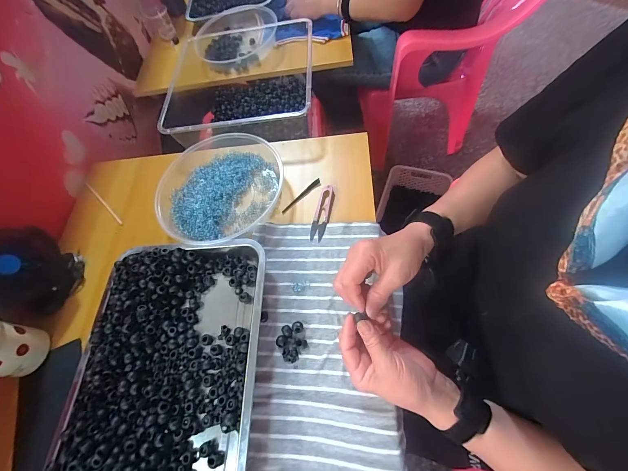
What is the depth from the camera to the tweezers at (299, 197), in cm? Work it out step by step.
Edge pixels: (281, 212), (320, 180)
Actual size parallel to the image plane ≈ 8.8 cm
Apparent size = sqrt((320 - 281)^2 + (212 - 180)^2) = 50 px
Focal length ≈ 290 px
Depth = focal length * actual size / apparent size = 290 * 8.8 / 50 = 51.0 cm
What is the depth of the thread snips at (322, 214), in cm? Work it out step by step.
Edge pixels: (329, 185), (312, 241)
Actual size parallel to the image plane ≈ 9.8 cm
Apparent size = sqrt((329 - 312)^2 + (241 - 185)^2) = 59 px
Depth = focal length * actual size / apparent size = 290 * 9.8 / 59 = 48.2 cm
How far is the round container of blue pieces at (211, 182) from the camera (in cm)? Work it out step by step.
Edge pixels: (156, 189), (281, 189)
Actual size parallel to the image plane ≈ 22.5 cm
Apparent size = 281 - 156 = 125 px
Depth = focal length * actual size / apparent size = 290 * 22.5 / 125 = 52.2 cm
